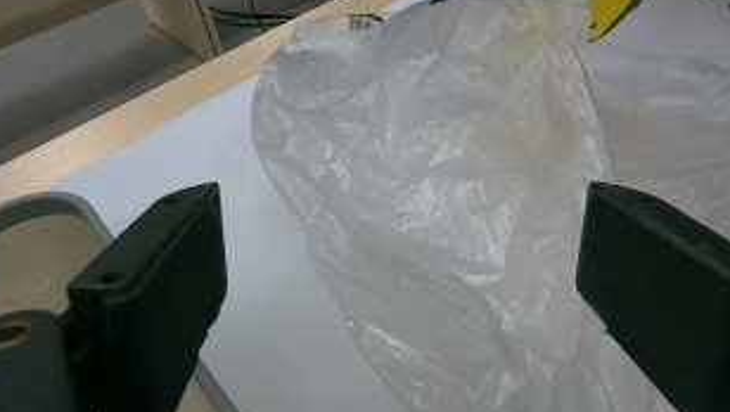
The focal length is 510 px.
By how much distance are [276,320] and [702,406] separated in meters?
0.226

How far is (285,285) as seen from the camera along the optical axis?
292mm

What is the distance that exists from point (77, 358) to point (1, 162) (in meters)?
1.904

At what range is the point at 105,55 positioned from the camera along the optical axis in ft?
6.627

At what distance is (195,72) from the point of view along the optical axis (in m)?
0.504

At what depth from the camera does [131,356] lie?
0.219 ft

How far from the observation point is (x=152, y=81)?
183.1cm

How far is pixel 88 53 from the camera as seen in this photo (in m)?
2.044

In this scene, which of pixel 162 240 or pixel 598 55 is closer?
pixel 162 240

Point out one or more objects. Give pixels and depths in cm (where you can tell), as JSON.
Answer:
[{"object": "bin", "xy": [39, 207], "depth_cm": 23.5}, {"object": "bag", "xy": [453, 152]}]

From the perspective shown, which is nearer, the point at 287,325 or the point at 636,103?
the point at 287,325

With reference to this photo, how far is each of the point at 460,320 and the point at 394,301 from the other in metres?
0.035

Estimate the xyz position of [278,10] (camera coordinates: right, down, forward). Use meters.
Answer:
(-0.353, -0.798, 2.045)

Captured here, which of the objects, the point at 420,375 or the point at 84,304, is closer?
the point at 84,304

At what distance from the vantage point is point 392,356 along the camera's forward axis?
252mm

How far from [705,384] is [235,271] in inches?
10.25

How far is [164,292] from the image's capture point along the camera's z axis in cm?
7.4

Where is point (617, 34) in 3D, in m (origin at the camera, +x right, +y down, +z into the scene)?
(0.199, -0.135, 0.396)
